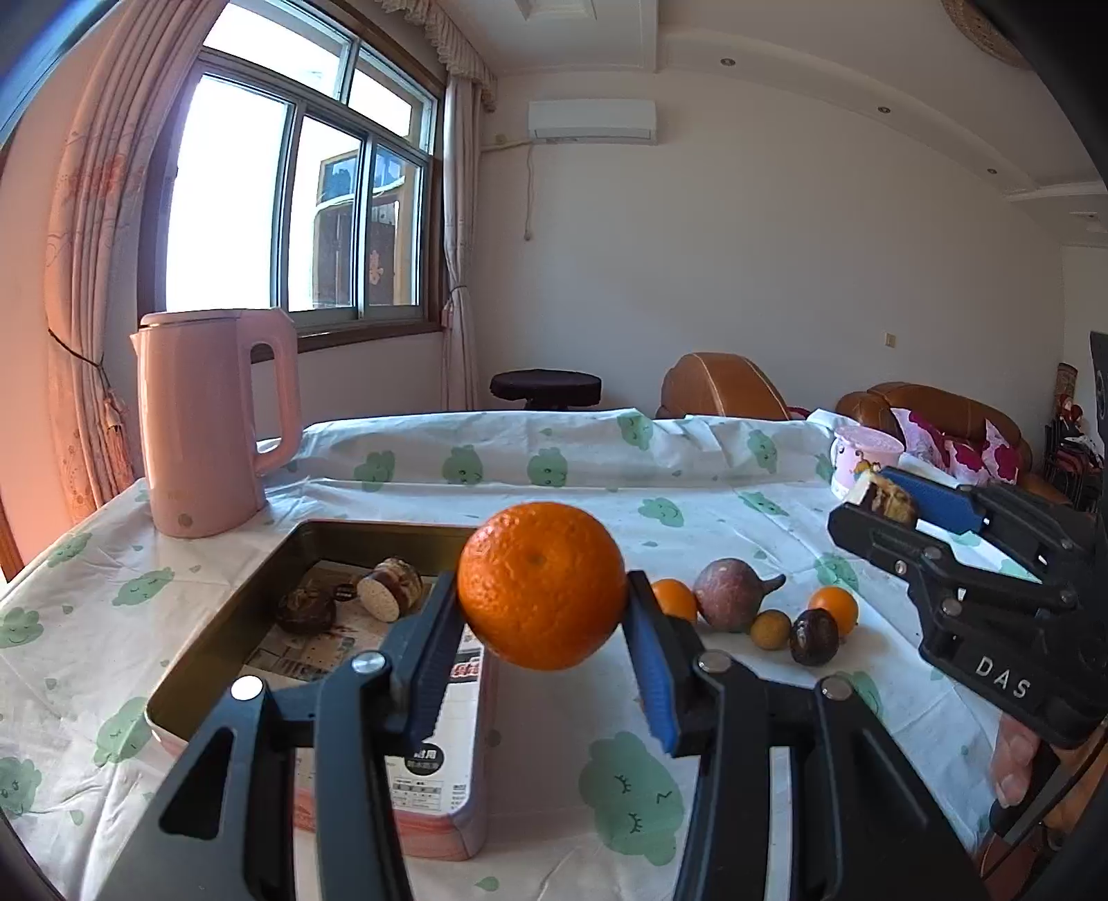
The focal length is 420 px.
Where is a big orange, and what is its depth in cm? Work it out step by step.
Pixel: (540, 574)
Edge pixels: (491, 518), (593, 650)
Span in pixels = √((593 - 491)² + (650 - 518)²) = 167 px
Real span ≈ 4.3 cm
Distance from the camera = focal length × real span / span in pixels = 420 × 4.3 / 167 = 10.8 cm
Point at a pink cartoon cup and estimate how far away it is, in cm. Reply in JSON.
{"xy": [859, 448], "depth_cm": 40.4}
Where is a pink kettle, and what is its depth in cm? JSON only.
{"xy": [201, 458], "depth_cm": 30.1}
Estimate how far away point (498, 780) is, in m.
0.150
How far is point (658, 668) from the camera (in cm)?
7.8
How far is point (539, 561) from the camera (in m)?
0.101
